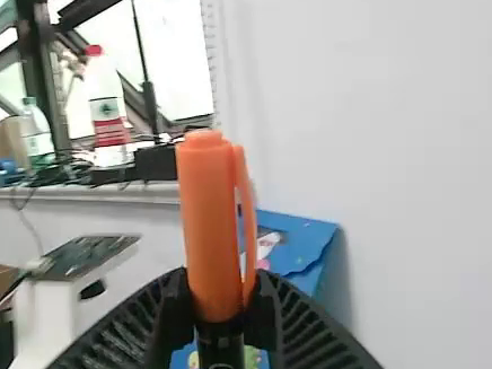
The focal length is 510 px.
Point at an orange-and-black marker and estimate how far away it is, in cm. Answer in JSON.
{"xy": [210, 165], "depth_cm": 11.5}
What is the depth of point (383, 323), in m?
0.530
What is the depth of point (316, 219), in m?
0.576
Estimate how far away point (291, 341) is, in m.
0.102
